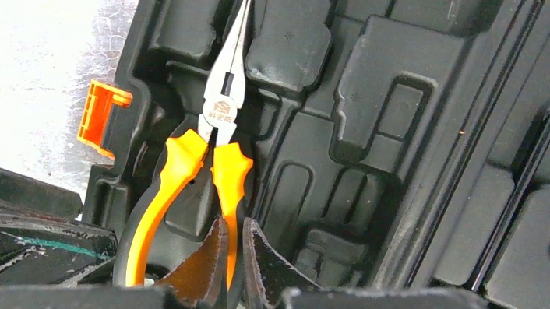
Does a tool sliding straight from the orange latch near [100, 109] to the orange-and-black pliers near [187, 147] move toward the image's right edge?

Yes

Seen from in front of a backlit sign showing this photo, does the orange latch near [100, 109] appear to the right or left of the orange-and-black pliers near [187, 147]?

Left

